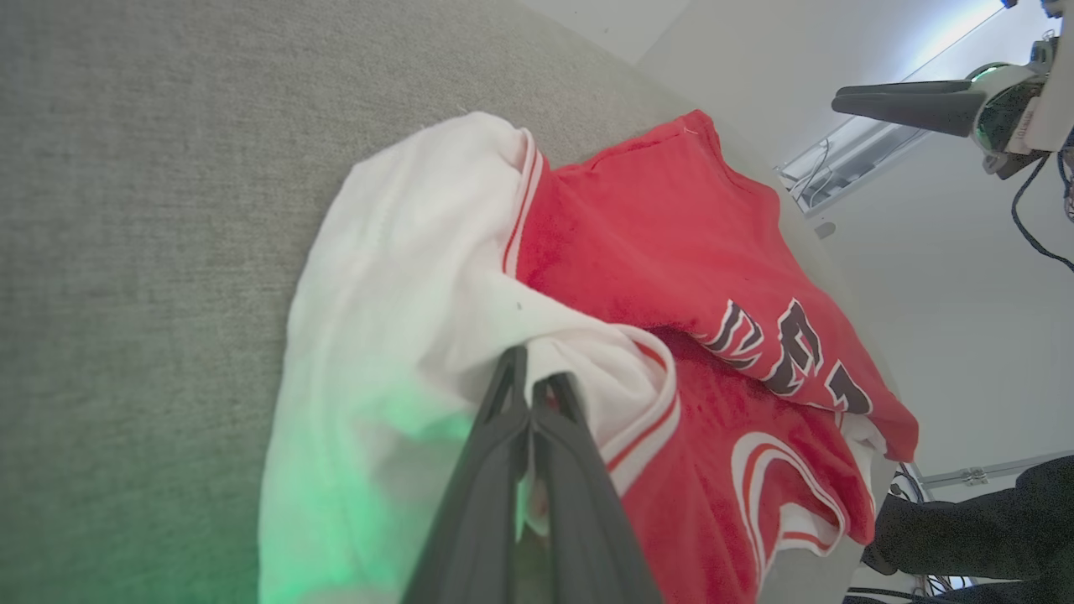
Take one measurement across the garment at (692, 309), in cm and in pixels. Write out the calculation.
True span ≈ 23.3 cm
Endpoints: (613, 147), (809, 549)
Apparent span = sqrt((809 - 613)^2 + (549 - 147)^2) = 447 px
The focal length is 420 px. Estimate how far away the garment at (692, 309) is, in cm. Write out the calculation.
Distance = focal length * true span / apparent span = 420 * 23.3 / 447 = 21.9 cm
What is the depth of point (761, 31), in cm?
71.3
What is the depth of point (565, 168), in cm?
21.1
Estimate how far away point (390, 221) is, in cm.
12.3
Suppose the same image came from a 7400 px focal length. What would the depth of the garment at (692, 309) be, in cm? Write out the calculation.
Distance = focal length * true span / apparent span = 7400 * 23.3 / 447 = 385.7 cm
